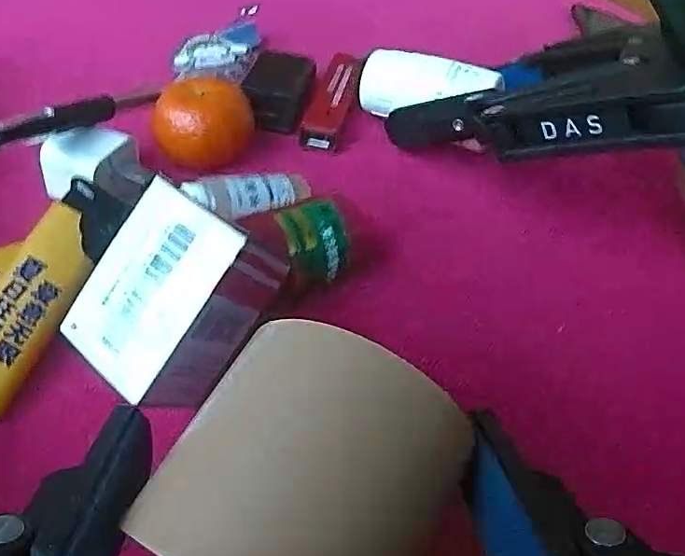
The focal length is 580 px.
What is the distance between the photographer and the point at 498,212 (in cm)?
24.0

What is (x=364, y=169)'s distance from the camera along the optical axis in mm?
244

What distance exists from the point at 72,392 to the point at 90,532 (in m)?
0.088

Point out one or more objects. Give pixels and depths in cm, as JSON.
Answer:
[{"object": "pink tablecloth", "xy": [542, 323], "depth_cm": 20.0}, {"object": "bottle", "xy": [421, 80], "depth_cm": 23.7}, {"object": "barcoded box", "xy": [159, 295], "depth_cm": 13.0}, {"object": "yellow tube", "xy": [9, 323], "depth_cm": 14.3}, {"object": "brown tape roll", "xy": [308, 492], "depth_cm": 8.0}]

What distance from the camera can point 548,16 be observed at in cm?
44.0

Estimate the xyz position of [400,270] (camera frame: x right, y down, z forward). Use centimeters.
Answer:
(2.1, -0.3, 20.6)

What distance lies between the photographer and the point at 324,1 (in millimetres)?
378

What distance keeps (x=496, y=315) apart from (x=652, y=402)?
6.8 cm

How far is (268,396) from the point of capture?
0.089m

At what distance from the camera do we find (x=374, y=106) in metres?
0.252

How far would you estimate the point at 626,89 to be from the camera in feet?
0.511

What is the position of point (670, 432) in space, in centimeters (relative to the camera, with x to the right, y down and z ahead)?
(11.7, 5.4, 17.4)

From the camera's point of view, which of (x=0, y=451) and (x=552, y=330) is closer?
(x=0, y=451)

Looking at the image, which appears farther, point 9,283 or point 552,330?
point 552,330

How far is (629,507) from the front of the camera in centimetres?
15.3

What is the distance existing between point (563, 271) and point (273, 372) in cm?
16.4

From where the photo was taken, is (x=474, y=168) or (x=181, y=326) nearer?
(x=181, y=326)

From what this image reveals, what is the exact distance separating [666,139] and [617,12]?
45.3 cm
